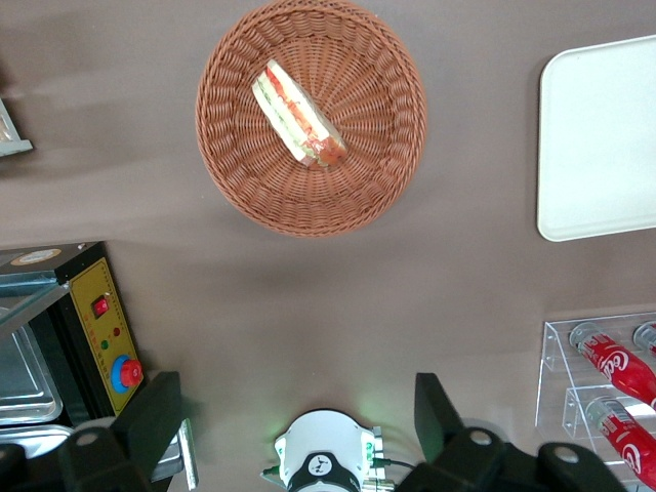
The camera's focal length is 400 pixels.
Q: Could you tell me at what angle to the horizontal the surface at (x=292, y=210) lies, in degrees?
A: 52
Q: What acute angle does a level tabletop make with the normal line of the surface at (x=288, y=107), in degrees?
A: 46
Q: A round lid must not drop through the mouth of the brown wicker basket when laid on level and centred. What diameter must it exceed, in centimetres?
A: 27
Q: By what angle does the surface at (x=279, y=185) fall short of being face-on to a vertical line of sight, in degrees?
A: 3
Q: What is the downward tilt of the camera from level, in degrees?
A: 70
